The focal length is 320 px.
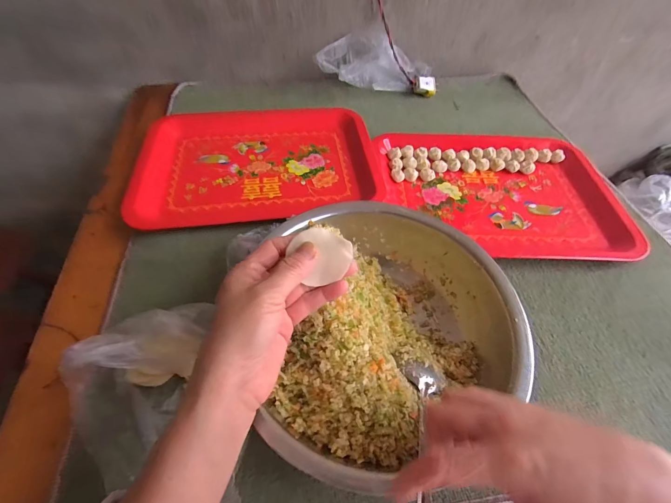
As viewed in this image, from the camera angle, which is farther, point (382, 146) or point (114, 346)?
point (382, 146)

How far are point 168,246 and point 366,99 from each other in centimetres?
48.7

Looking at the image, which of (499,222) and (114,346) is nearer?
(114,346)

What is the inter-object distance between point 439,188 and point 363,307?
29.5cm

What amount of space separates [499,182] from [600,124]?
0.70 meters

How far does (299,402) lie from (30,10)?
812mm

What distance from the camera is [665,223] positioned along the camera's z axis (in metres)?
0.96

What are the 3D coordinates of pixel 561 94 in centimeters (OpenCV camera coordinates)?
(59.5, -41.4, 85.5)

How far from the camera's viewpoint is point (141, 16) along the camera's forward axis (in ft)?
1.98

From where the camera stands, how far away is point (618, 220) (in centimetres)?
47.8

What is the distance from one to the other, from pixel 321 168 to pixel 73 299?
0.39 meters

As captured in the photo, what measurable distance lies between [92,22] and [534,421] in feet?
2.85

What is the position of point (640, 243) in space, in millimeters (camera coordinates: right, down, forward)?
(423, -11, 450)

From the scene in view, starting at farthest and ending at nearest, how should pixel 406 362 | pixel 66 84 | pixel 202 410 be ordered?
1. pixel 66 84
2. pixel 406 362
3. pixel 202 410

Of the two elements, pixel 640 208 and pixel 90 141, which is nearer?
pixel 90 141

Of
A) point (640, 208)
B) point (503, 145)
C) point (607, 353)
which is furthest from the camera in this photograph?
point (640, 208)

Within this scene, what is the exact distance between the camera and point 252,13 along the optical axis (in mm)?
628

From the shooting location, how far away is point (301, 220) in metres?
0.38

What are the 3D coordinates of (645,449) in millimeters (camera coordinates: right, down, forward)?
(183, 117, 192)

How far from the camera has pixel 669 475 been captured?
0.18 metres

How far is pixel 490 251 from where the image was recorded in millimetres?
450

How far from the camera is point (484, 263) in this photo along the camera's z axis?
0.35 m

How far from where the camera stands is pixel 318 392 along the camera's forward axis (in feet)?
0.90
